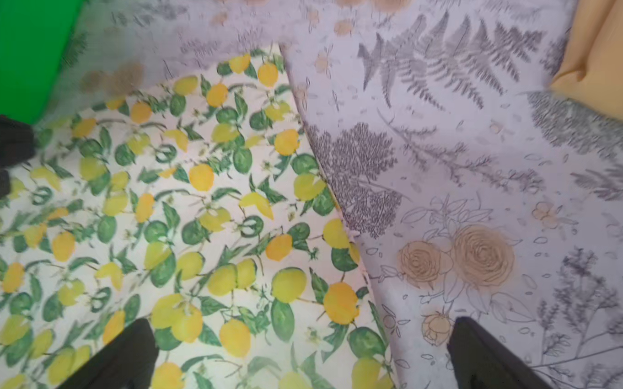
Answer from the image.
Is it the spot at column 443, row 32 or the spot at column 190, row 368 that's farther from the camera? the spot at column 443, row 32
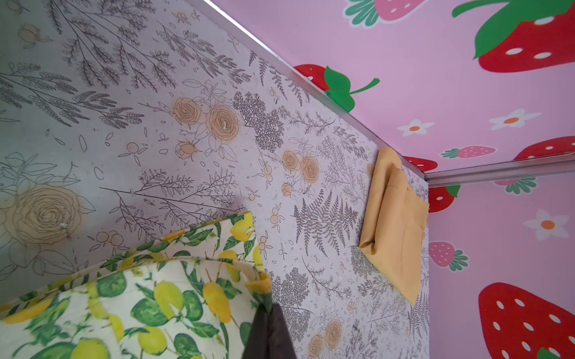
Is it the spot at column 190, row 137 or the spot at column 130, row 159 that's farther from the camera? the spot at column 190, row 137
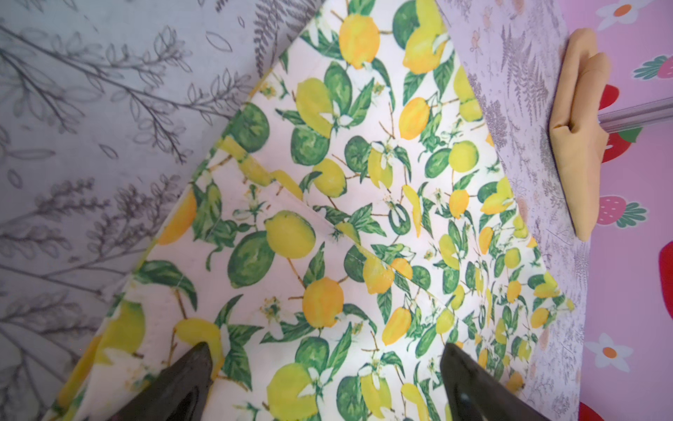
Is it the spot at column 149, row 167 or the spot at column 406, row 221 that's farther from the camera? the spot at column 406, row 221
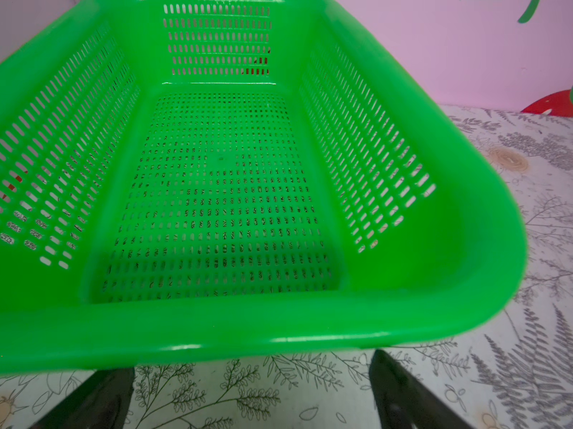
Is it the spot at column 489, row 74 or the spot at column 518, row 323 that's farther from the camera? the spot at column 489, row 74
